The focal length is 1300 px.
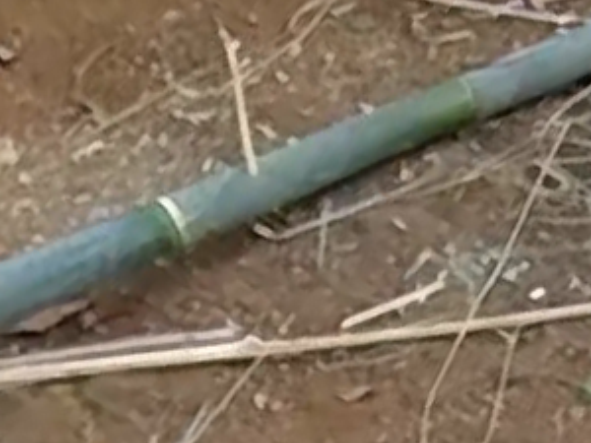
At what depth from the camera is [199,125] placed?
1.980 metres

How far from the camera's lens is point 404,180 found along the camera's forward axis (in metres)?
1.699

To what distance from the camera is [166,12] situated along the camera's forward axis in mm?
2271

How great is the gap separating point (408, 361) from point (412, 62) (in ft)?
2.436

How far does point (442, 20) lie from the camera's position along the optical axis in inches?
85.00

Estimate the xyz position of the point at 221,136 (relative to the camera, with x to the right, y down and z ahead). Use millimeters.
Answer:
(-104, -120, 1895)

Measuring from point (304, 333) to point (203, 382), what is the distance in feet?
0.406

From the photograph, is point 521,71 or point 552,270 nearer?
point 552,270

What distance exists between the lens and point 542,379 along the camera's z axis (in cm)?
134.8

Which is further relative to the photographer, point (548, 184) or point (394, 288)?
point (548, 184)

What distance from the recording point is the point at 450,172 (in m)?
1.728

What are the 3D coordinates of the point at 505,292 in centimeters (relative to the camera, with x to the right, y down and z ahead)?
(24.2, 8.2, 148.8)

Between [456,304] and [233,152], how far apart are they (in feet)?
1.600

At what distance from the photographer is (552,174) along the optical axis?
1.703 m

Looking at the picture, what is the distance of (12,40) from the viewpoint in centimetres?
221.9

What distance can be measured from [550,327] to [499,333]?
0.188 feet

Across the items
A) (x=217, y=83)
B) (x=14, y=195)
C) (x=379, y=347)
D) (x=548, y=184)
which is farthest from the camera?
(x=217, y=83)

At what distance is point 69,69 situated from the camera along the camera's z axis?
212.8cm

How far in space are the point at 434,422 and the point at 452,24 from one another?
996 mm

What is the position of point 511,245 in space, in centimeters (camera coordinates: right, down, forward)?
(26.3, 2.8, 157.6)

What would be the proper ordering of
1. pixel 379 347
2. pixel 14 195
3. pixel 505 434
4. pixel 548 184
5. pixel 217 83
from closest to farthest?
pixel 505 434 < pixel 379 347 < pixel 548 184 < pixel 14 195 < pixel 217 83

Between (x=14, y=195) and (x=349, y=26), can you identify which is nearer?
(x=14, y=195)

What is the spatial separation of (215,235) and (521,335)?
0.446 m
